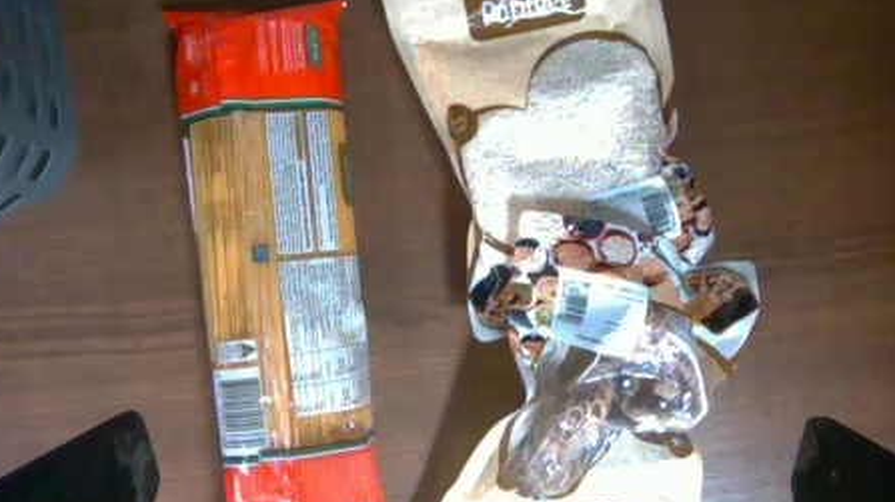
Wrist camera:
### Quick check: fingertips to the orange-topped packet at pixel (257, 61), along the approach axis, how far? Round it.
The fingertips would draw even with the orange-topped packet at pixel (257, 61) after a forward move of 27 cm.

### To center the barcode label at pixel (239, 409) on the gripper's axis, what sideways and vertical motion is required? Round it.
The sideways and vertical offset from the gripper's axis to the barcode label at pixel (239, 409) is 12 cm left and 16 cm down.

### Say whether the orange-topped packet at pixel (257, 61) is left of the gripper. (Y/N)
Y

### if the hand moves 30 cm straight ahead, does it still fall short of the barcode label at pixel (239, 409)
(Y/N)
N

